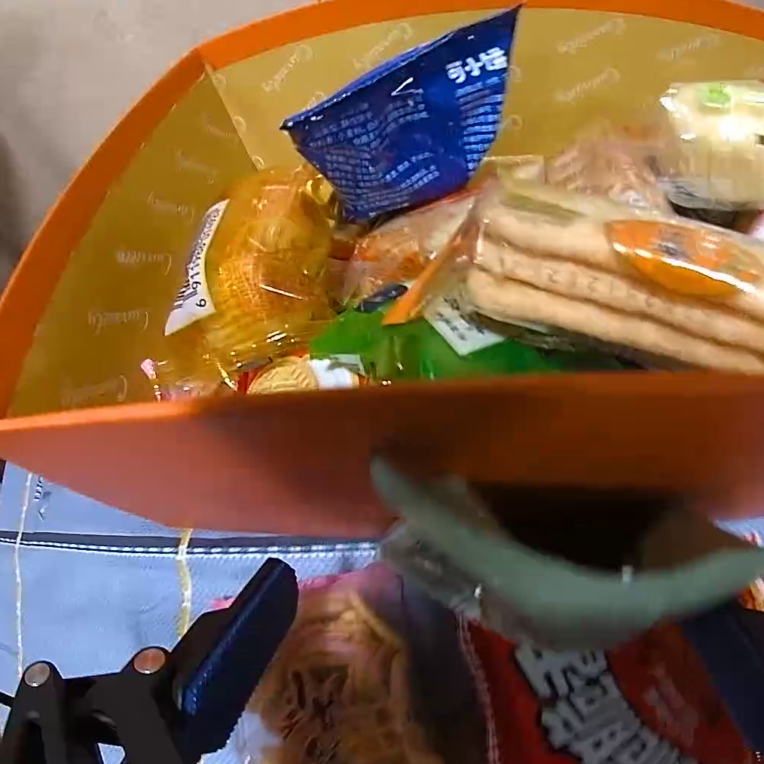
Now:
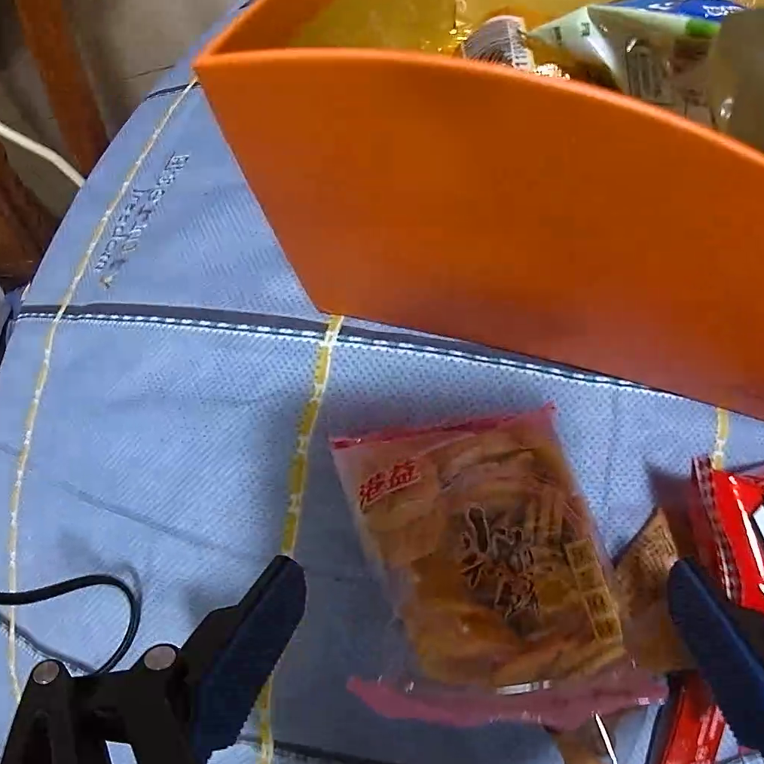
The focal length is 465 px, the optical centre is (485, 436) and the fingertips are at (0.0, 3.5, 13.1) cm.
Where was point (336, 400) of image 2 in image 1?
[200, 602]
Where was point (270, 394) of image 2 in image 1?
[158, 603]
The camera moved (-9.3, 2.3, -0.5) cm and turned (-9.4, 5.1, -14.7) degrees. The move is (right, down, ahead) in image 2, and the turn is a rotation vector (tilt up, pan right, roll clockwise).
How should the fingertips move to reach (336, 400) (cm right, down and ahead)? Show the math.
Same point in image 1: (200, 602)
Lens distortion: too large to triangulate
Estimated depth ≈ 15.9 cm
Right of the camera ≈ -5.3 cm
Down from the camera ≈ -1.3 cm
From the fingertips = (right, down, depth) - fingertips = (-5.3, -1.3, 15.9) - (0.0, 3.5, 13.1) = (-5.3, -4.8, 2.8) cm
Between the fingers? no
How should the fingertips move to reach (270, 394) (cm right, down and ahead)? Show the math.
Same point in image 1: (158, 603)
Lens distortion: too large to triangulate
Estimated depth ≈ 15.7 cm
Right of the camera ≈ -7.9 cm
Down from the camera ≈ -1.5 cm
From the fingertips = (right, down, depth) - fingertips = (-7.9, -1.5, 15.7) - (0.0, 3.5, 13.1) = (-7.9, -5.0, 2.6) cm
Between the fingers? no
